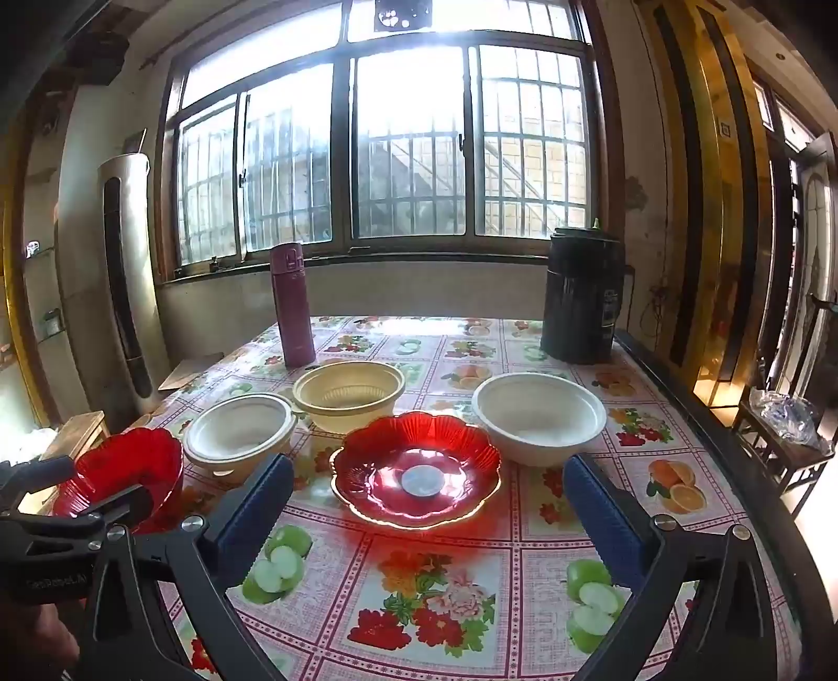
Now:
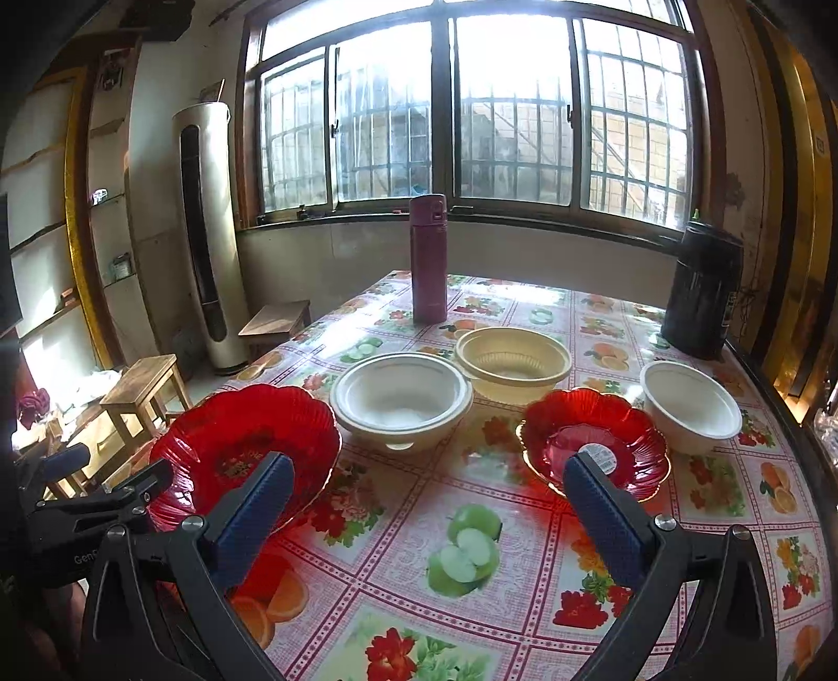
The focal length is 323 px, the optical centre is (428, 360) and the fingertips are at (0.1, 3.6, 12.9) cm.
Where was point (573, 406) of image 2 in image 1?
[401, 430]
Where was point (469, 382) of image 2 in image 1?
[294, 415]
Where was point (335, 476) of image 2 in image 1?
[184, 502]
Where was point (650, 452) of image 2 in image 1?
[479, 469]
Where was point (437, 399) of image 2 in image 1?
[269, 433]
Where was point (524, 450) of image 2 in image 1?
[335, 475]
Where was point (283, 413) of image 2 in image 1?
[150, 451]
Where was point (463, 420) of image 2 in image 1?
[298, 451]
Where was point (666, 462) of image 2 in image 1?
[497, 477]
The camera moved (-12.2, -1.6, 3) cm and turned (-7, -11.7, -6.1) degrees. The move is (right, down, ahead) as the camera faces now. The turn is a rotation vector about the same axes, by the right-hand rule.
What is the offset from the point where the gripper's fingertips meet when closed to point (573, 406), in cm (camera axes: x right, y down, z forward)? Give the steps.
In image 1: (401, 430)
Lens distortion: too large to triangulate
Depth by eye: about 32.7 cm
Right of the camera: about 16.0 cm
Down from the camera: about 5.1 cm
Offset = (right, down, depth) - fingertips = (16.0, 5.1, 32.7) - (0.1, 3.6, 12.9) = (15.9, 1.5, 19.8) cm
Is that point where the fingertips would close? no
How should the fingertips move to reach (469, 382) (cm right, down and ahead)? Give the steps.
In image 1: (294, 415)
Lens distortion: too large to triangulate
Depth by eye: about 32.3 cm
Right of the camera = (x - centre x) * depth / focal length = (469 - 428) * 32.3 / 323 = 4.1 cm
Down from the camera = (y - centre y) * depth / focal length = (382 - 360) * 32.3 / 323 = 2.2 cm
Offset = (right, down, depth) - fingertips = (4.1, 2.2, 32.3) - (0.1, 3.6, 12.9) = (4.0, -1.4, 19.4) cm
Is that point where the fingertips would close? no
